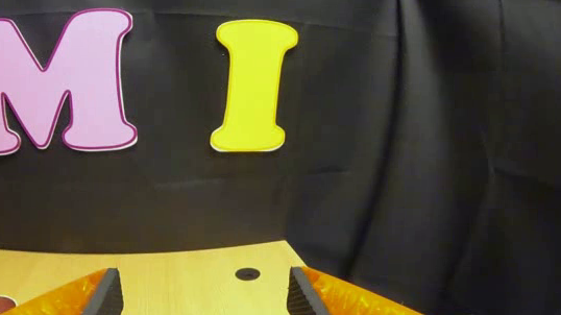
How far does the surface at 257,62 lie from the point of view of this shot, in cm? 68 cm
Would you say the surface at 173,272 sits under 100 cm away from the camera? yes
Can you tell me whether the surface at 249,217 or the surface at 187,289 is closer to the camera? the surface at 187,289
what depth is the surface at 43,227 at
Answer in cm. 61 cm
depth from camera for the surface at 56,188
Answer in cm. 59 cm
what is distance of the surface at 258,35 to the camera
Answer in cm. 66 cm
